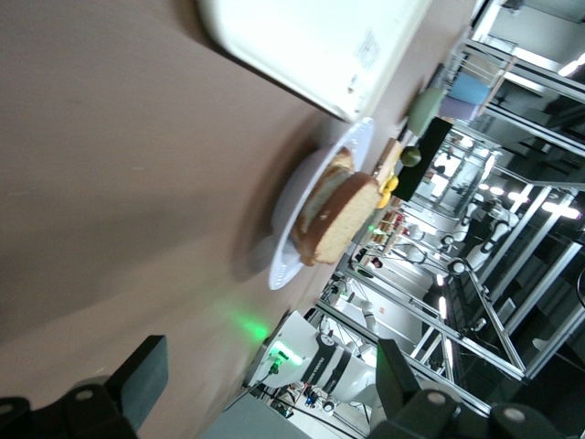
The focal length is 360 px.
Q: Say which is more distant from the camera: pixel 123,356 or pixel 151,398. Answer in a sentence.
A: That's pixel 123,356.
Q: checking depth order, pixel 114,70 or pixel 21,319 nearer the camera? Tell me briefly.
A: Should be pixel 114,70.
Q: Is pixel 53,251 or pixel 85,25 the nearer one? Answer in a sentence.
A: It's pixel 85,25.
Q: depth from camera for pixel 51,75
Answer in a sentence.
A: That's 10.8cm.
Q: I'm wondering how far pixel 51,75 is from pixel 53,251. Tell me briefly.
A: Roughly 7.1cm.
